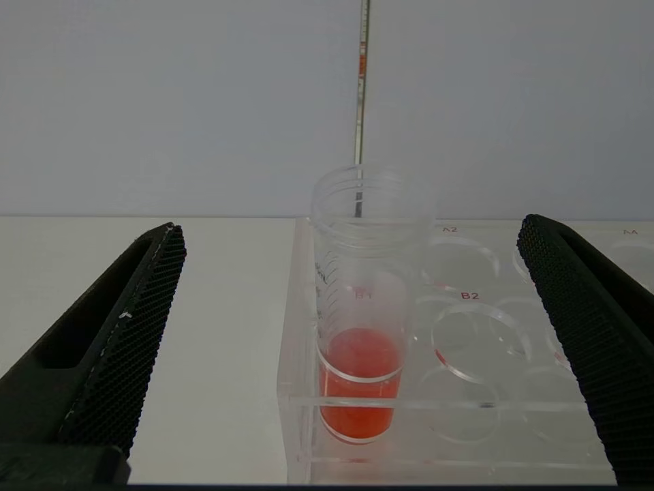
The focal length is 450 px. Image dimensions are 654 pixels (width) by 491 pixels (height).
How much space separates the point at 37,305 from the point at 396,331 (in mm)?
203

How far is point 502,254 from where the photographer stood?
25.8 cm

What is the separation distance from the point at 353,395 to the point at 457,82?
0.183 m

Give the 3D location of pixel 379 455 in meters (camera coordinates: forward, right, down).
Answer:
(0.170, 0.020, 0.081)

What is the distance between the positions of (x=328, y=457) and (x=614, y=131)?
0.242 meters

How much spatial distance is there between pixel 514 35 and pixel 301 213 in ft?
0.521

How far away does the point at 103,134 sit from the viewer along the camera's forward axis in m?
0.265

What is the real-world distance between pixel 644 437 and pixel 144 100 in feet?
0.864

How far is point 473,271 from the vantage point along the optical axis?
9.44 inches

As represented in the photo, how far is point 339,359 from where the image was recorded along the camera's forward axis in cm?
14.3

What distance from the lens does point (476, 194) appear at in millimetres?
290

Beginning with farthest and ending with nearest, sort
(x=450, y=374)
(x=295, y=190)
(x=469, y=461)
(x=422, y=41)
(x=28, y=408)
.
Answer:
(x=295, y=190) > (x=422, y=41) > (x=450, y=374) > (x=469, y=461) > (x=28, y=408)

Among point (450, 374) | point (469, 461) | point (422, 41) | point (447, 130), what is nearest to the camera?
point (469, 461)

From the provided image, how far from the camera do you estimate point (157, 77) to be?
24.3 centimetres

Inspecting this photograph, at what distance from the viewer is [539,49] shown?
0.232 m

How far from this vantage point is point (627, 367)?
3.12 inches

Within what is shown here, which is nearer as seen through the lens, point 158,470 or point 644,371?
point 644,371

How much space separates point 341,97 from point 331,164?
42 millimetres

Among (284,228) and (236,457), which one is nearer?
(236,457)

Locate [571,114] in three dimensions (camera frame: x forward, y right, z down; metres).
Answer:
(0.255, 0.139, -0.075)

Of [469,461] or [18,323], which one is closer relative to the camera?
[469,461]

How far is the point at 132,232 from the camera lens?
291 millimetres

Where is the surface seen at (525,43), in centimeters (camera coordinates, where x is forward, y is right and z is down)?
(23.0, 10.2, -10.4)
